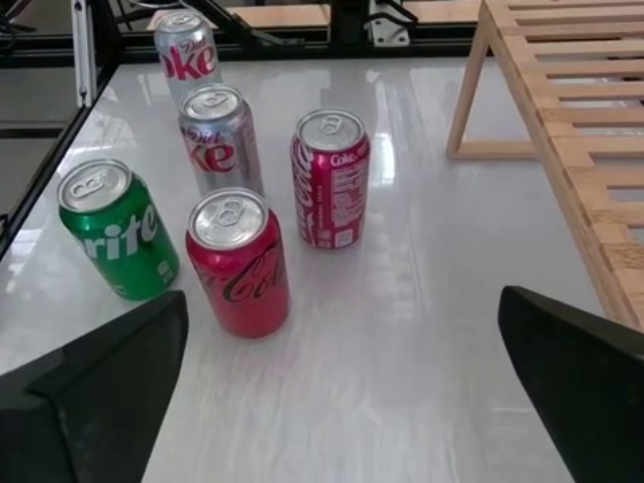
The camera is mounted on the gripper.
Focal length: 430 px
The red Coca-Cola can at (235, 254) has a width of six centimetres.
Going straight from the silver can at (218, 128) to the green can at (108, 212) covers twelve centimetres.
